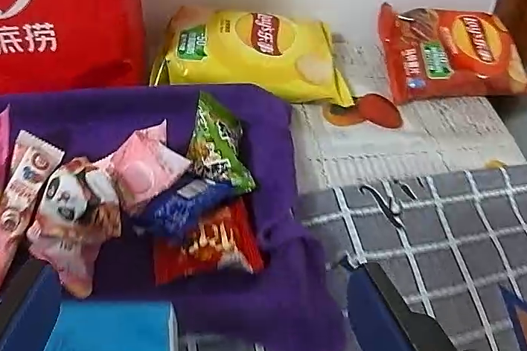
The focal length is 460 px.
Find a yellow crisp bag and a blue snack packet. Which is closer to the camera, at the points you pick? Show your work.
Yellow crisp bag: pixel (283, 56), depth ≈ 42.8 cm
Blue snack packet: pixel (172, 213), depth ≈ 29.8 cm
Depths: 29.8 < 42.8
Closer: blue snack packet
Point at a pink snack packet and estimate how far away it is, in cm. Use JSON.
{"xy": [36, 156], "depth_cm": 33.1}
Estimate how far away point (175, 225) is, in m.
0.294
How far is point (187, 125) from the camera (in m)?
0.396
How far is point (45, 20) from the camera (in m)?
0.354
